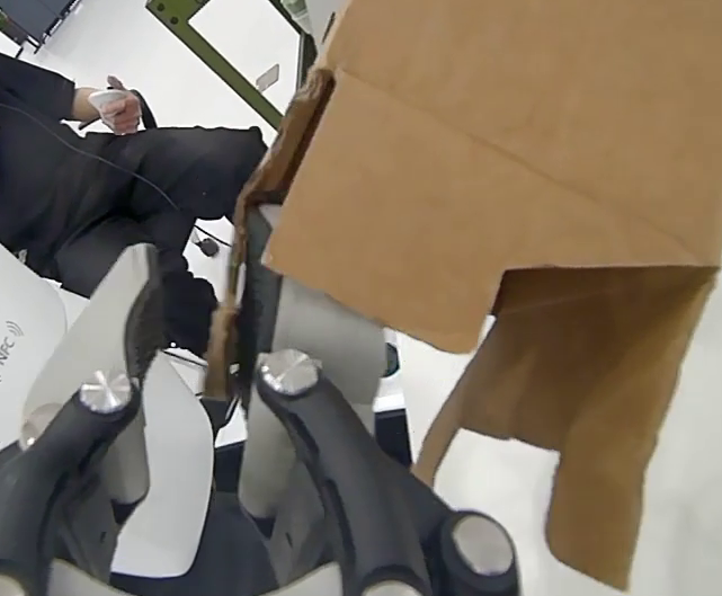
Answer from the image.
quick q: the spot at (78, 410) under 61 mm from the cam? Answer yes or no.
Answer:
No.
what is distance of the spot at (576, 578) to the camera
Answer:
The depth is 301 mm.
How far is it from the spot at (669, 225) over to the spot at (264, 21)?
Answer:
Roughly 2464 mm in a straight line.
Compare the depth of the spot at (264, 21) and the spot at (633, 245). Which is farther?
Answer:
The spot at (264, 21), I'd say.
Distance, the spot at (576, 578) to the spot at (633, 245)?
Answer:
Looks like 255 mm.
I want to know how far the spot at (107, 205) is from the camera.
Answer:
924 mm from the camera.
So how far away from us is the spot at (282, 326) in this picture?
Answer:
Looks like 100 mm.
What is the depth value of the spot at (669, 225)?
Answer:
Maybe 103 mm.
